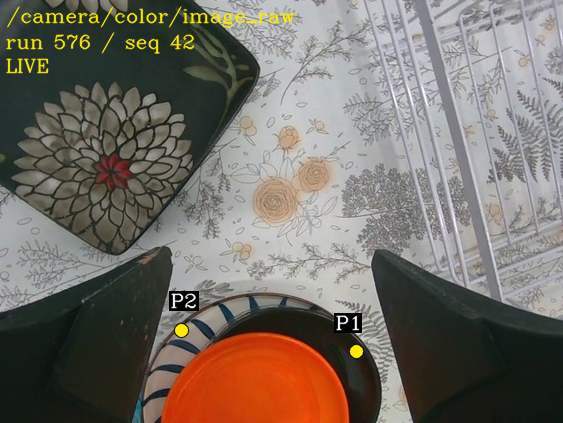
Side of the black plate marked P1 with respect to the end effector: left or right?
right

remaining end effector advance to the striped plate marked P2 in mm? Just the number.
29

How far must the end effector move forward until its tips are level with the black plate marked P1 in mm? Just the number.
10

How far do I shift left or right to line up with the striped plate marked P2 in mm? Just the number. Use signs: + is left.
78

